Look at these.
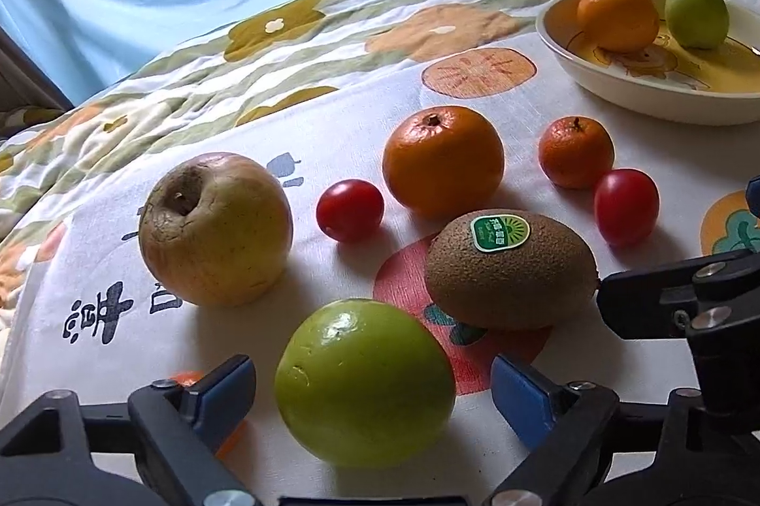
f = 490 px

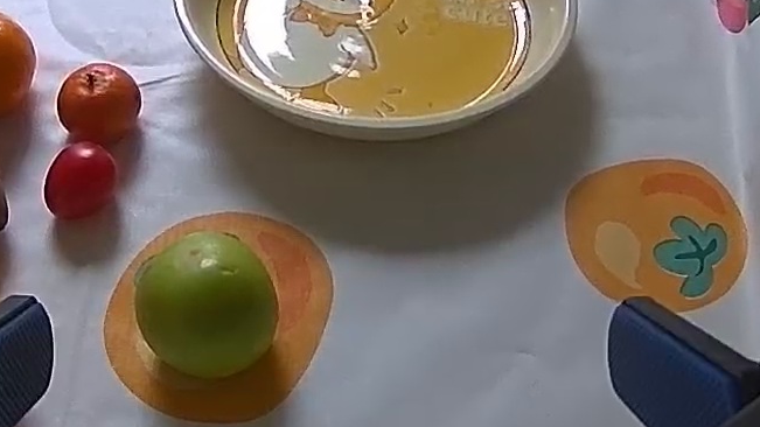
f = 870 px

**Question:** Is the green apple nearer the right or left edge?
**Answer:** left

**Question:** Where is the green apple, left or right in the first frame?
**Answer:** right

